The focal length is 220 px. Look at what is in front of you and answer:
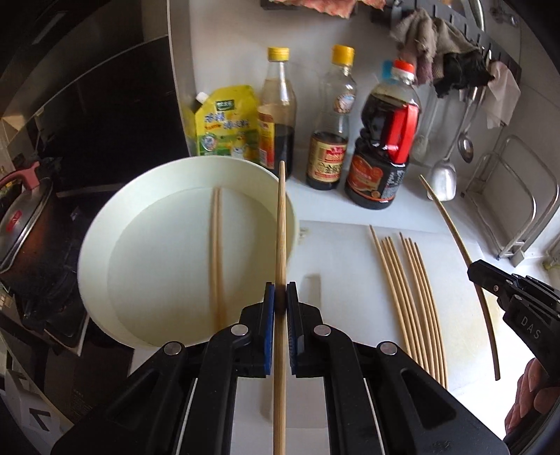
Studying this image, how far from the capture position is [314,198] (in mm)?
372

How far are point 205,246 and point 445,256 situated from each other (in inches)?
14.61

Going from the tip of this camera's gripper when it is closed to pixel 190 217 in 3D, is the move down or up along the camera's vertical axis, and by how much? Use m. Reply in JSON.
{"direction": "up", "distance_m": 0.060}

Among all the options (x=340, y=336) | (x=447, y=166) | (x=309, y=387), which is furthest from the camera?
(x=447, y=166)

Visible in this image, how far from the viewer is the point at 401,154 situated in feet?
0.878

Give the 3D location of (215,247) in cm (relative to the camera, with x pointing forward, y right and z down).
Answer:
(26.2, -8.2, 1.7)

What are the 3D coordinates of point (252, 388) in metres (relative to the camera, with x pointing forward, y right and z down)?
(0.180, -0.029, 0.159)

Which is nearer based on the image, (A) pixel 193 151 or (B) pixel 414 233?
(B) pixel 414 233

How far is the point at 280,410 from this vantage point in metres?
0.085

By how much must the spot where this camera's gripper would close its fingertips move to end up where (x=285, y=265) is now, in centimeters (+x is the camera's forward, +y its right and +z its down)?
(0.6, 0.4, -1.5)

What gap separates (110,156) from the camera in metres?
0.335

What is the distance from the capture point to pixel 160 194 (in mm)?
321

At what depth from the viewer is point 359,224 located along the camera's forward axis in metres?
0.315

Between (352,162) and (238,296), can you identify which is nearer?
(238,296)

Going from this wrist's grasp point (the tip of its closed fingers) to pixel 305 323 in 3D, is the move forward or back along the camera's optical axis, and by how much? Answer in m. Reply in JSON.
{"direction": "back", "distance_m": 0.048}

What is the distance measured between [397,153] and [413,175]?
217mm

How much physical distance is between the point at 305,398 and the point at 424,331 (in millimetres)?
162

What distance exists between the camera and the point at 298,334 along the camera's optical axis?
73 millimetres

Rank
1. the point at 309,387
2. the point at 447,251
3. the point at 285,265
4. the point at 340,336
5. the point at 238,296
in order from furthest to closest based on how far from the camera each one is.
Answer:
the point at 447,251
the point at 238,296
the point at 309,387
the point at 285,265
the point at 340,336

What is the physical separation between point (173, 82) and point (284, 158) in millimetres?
234

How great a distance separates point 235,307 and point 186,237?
0.413 feet

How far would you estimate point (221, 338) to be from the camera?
6.9 centimetres

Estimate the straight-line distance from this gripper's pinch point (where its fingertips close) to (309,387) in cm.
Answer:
13.2

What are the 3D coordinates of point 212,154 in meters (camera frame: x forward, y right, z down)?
(0.391, -0.134, -0.158)

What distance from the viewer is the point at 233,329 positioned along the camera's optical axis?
0.247 ft

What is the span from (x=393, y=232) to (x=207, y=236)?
0.914ft

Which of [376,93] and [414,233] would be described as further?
[414,233]
